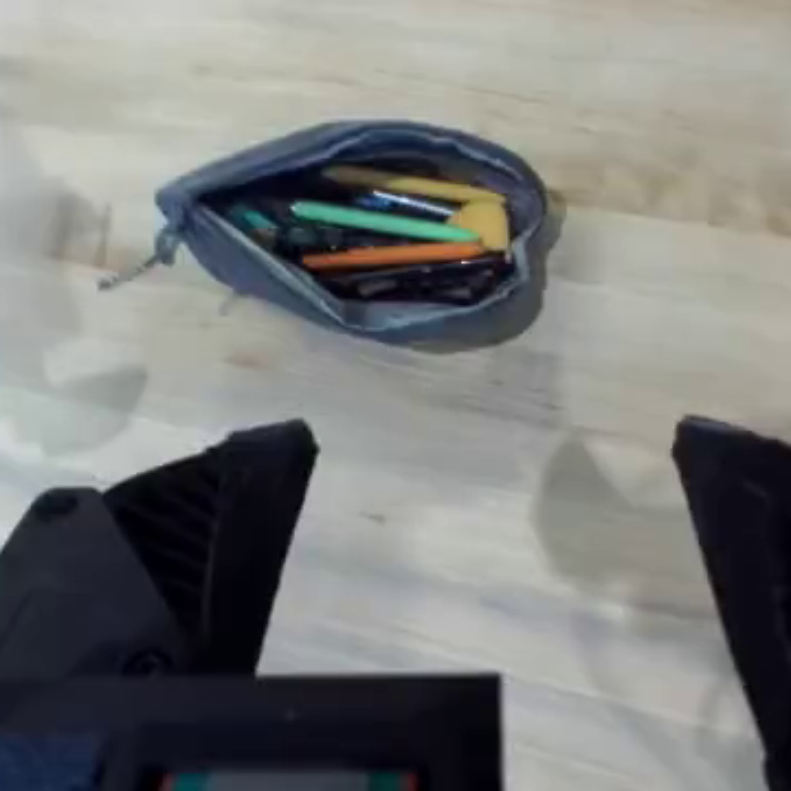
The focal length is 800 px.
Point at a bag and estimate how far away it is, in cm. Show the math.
Position in the image: (379, 143)
Opposite edges: (340, 325), (360, 122)
Size in pixels = √((360 - 340)² + (325 - 122)²) = 204 px
Actual size ≈ 10.5 cm
Distance from the camera = focal length · actual size / size in pixels = 800 · 10.5 / 204 = 41.2 cm
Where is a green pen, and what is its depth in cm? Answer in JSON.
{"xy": [310, 209], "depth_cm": 47.4}
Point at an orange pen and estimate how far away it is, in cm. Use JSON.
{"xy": [403, 253], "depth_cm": 45.6}
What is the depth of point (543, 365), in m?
0.482
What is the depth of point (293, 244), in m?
0.480
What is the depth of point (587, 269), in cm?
48.2
